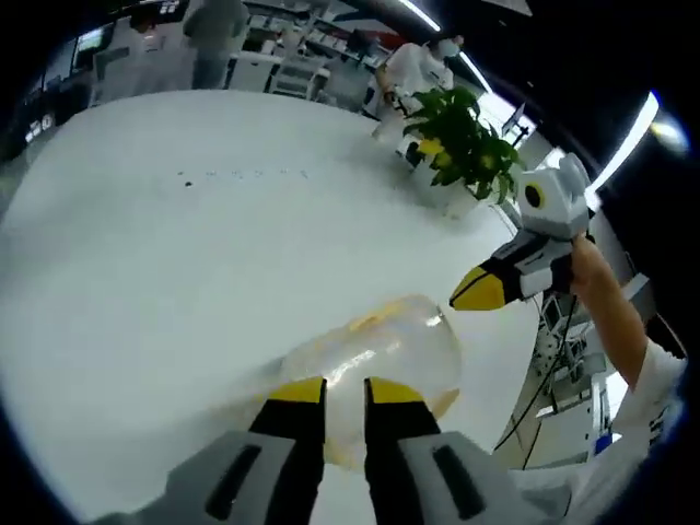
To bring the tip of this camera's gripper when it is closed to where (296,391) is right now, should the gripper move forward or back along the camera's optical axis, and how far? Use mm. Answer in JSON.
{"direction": "back", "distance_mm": 29}

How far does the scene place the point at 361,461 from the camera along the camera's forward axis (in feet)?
0.565

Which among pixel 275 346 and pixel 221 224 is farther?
pixel 221 224

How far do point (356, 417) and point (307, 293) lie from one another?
0.489 feet

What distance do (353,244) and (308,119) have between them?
525 millimetres

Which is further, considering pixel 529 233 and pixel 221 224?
pixel 221 224

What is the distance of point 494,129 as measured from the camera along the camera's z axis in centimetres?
39.7

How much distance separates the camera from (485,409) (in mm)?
282

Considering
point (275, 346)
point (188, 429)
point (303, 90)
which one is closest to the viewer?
point (188, 429)

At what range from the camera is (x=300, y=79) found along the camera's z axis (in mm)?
1991

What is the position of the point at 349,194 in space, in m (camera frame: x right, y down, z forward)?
(0.006, -0.151, 0.434)

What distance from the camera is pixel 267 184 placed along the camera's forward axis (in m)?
0.344

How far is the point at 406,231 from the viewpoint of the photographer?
1.489ft

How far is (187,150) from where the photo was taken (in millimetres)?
305

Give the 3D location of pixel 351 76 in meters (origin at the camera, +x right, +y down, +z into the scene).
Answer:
(0.052, -1.893, 1.639)

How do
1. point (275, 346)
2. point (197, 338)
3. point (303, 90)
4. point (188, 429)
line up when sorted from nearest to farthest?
point (188, 429) → point (197, 338) → point (275, 346) → point (303, 90)

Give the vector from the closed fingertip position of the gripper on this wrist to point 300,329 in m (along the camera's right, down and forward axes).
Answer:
(-0.046, 0.011, 0.112)

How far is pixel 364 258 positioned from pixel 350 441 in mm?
249

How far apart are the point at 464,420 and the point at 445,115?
0.594 meters

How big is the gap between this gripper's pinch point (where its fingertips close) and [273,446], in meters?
0.076

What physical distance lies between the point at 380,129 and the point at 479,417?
86.6 centimetres

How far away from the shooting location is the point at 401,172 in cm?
66.1

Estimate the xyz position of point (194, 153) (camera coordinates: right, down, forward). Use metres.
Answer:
(-0.274, -0.212, 0.308)

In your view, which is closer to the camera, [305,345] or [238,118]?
[305,345]

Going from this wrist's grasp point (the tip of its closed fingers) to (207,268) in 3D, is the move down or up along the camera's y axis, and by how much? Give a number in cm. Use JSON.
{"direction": "up", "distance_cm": 5.4}

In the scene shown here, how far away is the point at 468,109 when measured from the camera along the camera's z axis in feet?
1.328

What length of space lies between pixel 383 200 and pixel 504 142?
0.351 meters
